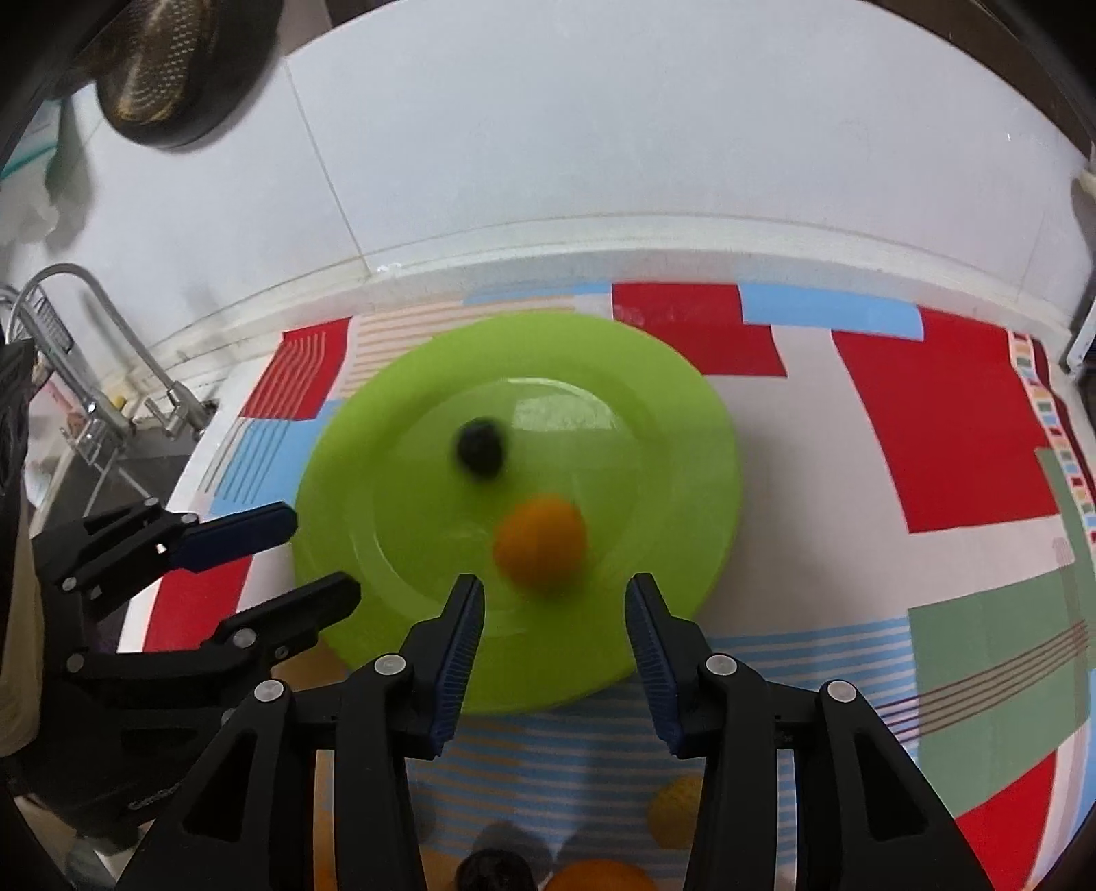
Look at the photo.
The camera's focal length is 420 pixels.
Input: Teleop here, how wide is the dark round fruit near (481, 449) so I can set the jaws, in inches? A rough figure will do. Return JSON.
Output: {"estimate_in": 1}
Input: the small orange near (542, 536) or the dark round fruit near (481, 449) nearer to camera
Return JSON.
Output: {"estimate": "small orange"}
